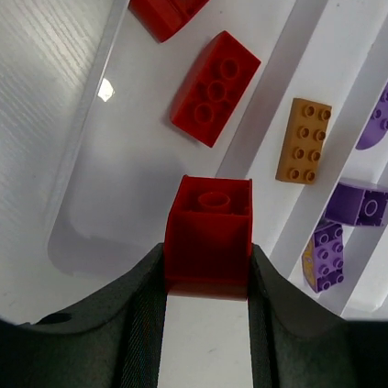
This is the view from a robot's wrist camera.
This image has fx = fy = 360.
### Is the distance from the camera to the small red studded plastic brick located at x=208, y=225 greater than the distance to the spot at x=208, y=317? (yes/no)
No

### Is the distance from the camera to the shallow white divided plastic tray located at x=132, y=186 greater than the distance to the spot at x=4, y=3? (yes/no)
Yes

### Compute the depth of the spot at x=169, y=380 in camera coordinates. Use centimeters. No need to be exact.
30 centimeters

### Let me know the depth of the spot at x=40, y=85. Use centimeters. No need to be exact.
21 centimeters

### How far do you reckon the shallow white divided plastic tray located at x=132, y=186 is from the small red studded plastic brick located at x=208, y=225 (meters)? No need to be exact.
0.12 meters

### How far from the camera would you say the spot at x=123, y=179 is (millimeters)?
235 millimeters

